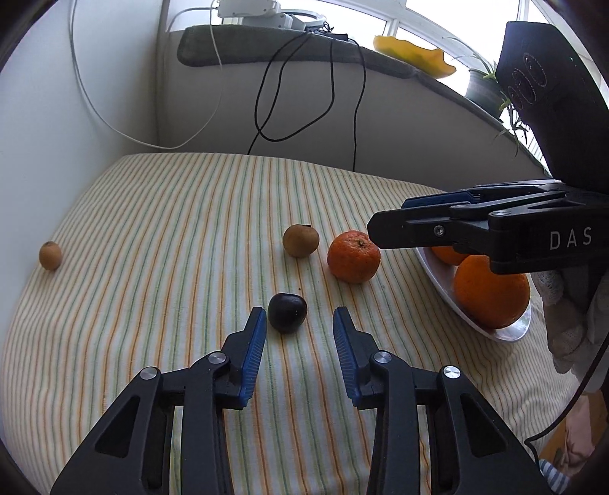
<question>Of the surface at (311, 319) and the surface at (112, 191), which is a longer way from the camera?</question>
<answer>the surface at (112, 191)</answer>
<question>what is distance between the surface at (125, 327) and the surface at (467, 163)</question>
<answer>about 69.6 cm</answer>
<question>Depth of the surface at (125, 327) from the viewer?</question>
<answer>about 11.4 cm</answer>
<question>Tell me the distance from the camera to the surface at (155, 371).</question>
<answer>about 6.3 cm</answer>
